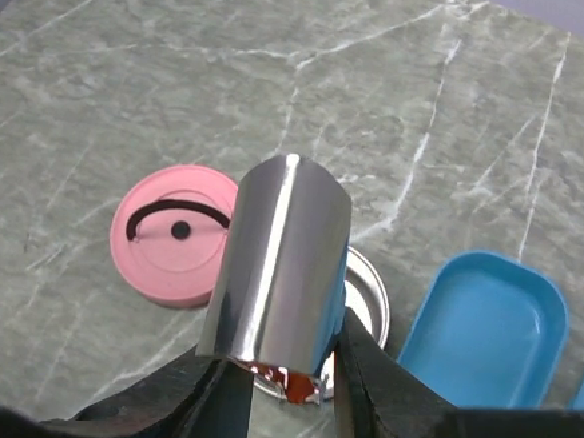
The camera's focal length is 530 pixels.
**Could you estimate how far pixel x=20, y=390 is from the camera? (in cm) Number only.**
43

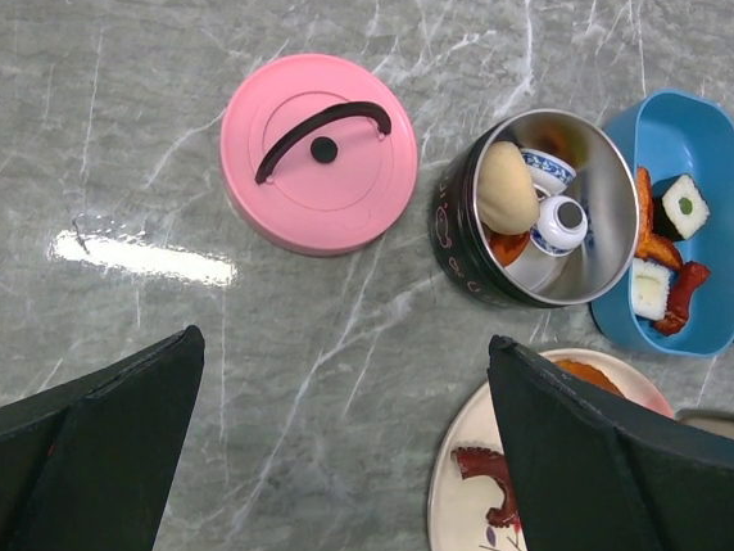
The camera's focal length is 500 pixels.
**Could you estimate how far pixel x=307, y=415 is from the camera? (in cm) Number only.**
30

